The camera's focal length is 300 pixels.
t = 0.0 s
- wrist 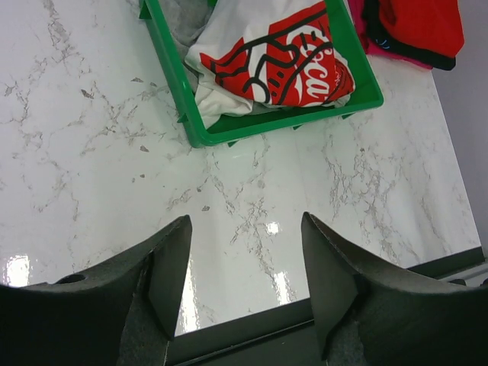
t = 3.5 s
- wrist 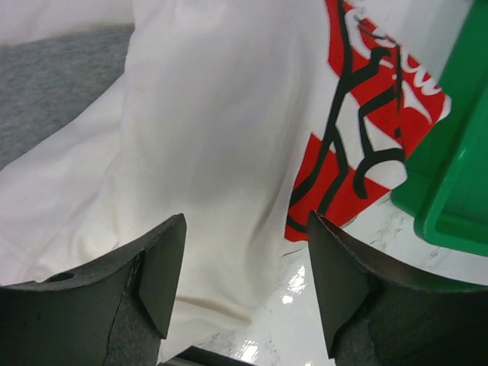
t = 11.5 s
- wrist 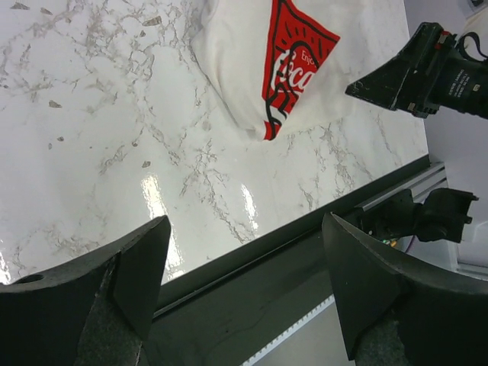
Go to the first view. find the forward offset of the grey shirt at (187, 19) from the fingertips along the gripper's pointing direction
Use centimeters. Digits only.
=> 35.1
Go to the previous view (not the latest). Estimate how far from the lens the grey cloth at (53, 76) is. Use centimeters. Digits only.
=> 19.2
